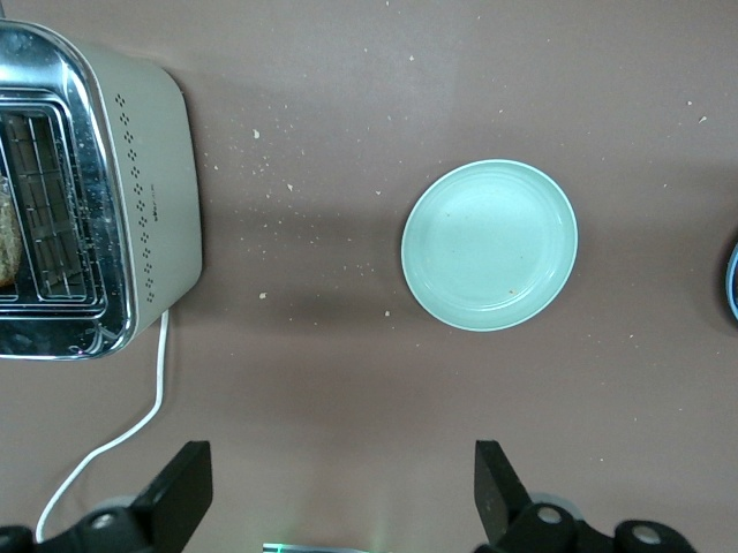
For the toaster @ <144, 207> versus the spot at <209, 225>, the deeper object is the spot at <209, 225>.
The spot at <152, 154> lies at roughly 37.8 cm from the camera.
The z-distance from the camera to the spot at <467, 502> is 64.7 cm.
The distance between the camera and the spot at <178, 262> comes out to 43.8 cm.
